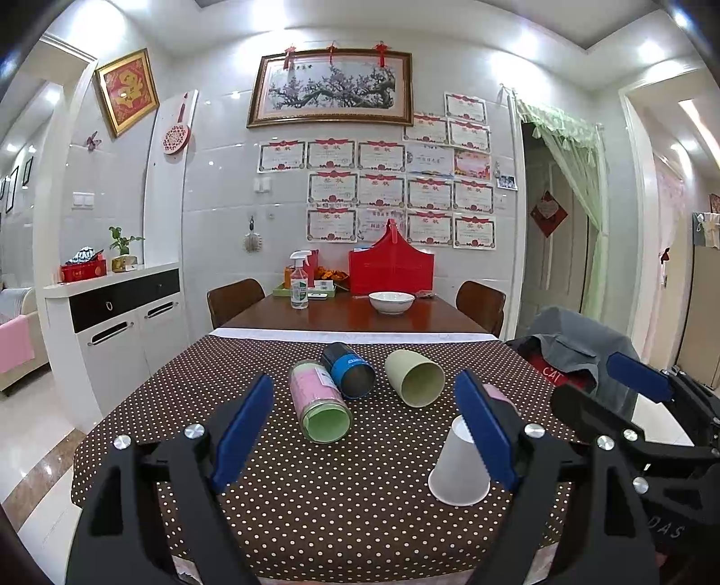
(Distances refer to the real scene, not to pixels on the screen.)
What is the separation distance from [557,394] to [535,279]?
8.694 ft

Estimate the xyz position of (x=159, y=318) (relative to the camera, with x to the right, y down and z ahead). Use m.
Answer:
(-1.125, 0.095, 1.241)

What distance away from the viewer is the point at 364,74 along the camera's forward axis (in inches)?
49.04

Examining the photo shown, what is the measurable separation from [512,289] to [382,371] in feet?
4.57

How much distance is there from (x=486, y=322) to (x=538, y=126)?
4.759ft

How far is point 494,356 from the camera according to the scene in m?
0.60

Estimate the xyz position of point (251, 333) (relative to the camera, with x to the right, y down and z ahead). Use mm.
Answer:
(-304, 89, 721)

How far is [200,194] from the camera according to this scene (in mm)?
1380

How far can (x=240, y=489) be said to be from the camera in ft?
0.76

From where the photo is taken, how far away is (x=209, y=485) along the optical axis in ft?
0.17

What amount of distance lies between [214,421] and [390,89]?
69.57 inches

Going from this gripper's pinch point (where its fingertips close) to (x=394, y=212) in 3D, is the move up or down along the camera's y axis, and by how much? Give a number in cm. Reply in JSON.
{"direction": "up", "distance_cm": 52.1}

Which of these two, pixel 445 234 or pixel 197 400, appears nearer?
pixel 197 400

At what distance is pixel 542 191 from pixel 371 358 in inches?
95.59

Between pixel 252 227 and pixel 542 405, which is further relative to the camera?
pixel 252 227

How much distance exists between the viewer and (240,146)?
1335 mm

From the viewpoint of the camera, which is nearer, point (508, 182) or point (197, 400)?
point (197, 400)

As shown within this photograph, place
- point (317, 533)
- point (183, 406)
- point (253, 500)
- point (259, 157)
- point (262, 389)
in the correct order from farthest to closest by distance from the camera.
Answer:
point (259, 157) → point (183, 406) → point (253, 500) → point (317, 533) → point (262, 389)

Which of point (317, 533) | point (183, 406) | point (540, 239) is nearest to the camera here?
point (317, 533)

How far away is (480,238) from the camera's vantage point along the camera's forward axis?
1.50 meters

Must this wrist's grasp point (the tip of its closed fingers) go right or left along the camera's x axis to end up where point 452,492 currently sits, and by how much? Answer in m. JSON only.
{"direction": "right", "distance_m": 0.094}

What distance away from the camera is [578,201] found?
1679 millimetres

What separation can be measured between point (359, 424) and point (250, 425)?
0.32 m

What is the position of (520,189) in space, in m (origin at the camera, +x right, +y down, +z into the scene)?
(0.999, -0.701, 1.436)

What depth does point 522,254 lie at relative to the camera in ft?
5.00

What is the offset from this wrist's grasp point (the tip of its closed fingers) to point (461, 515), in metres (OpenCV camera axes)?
(0.101, 0.182, 0.075)

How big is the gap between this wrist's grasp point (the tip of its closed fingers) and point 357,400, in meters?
0.33
